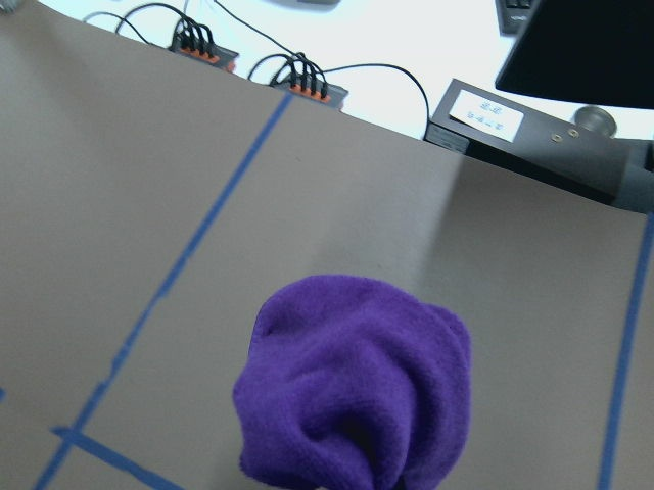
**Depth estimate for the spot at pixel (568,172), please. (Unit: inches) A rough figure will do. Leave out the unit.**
21

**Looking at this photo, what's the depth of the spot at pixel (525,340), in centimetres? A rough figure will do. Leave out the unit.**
42

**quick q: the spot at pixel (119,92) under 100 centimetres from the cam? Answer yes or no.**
yes

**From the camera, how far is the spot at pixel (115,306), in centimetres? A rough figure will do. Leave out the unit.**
44

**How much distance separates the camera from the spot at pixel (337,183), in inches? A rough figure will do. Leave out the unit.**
20

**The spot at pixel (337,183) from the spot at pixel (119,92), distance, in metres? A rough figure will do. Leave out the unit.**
0.29

